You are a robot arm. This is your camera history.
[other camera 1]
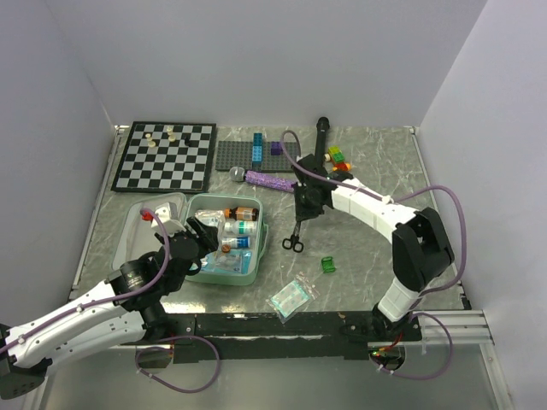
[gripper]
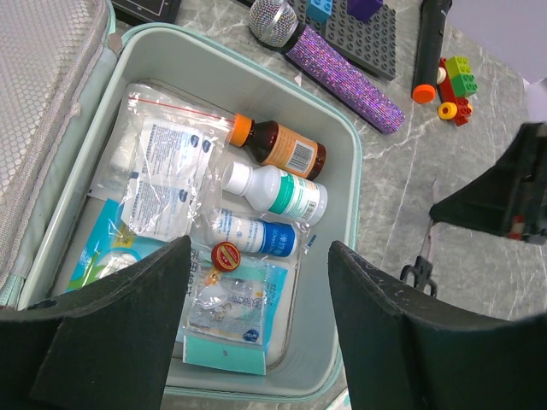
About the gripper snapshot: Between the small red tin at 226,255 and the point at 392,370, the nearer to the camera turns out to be the point at 392,370.
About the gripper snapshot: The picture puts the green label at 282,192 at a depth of 31 centimetres.
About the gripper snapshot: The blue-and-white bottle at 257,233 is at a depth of 30 centimetres.
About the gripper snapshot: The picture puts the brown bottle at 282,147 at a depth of 32 centimetres.
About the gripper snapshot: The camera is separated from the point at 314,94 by 43 centimetres.
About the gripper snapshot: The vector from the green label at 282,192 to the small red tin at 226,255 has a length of 8 centimetres.
